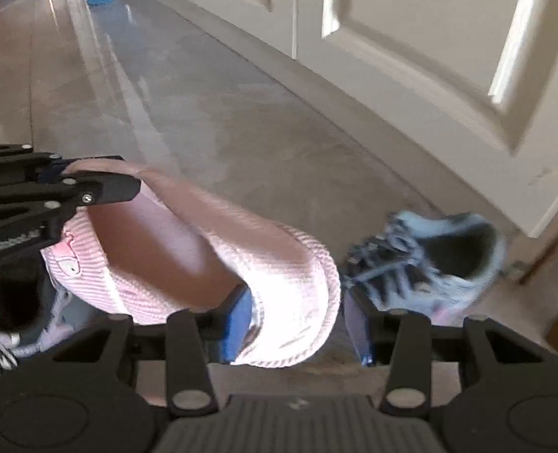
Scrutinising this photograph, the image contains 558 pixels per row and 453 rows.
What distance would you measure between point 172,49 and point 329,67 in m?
0.43

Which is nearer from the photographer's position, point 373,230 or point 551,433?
point 551,433

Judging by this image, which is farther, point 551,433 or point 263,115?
point 263,115

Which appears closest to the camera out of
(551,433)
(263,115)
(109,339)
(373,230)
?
(551,433)

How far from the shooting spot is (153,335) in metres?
0.08

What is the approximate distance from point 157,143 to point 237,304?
16.99 inches

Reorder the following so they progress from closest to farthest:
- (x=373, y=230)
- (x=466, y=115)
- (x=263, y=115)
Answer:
(x=466, y=115) → (x=373, y=230) → (x=263, y=115)

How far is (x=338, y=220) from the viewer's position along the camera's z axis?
0.40 m

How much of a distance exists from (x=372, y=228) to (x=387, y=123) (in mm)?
125

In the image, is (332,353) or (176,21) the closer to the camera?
(332,353)

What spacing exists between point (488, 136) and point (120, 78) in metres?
0.64

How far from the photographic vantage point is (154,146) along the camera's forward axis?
1.582 feet

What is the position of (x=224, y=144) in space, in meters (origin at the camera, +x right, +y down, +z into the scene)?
(-0.075, -0.111, 0.481)

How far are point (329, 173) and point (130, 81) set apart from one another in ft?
1.41

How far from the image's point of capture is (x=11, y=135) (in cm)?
53.0

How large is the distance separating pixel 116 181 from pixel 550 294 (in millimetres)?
436

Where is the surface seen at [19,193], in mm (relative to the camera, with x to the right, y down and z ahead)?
(-131, -15, 148)

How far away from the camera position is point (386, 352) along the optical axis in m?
0.09

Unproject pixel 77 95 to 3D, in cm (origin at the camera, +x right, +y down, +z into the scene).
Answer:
(-39.4, -24.5, 59.1)

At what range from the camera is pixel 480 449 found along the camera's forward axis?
41 millimetres

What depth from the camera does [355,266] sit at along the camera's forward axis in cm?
27.8

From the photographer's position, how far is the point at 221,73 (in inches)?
23.60

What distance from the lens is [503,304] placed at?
323mm
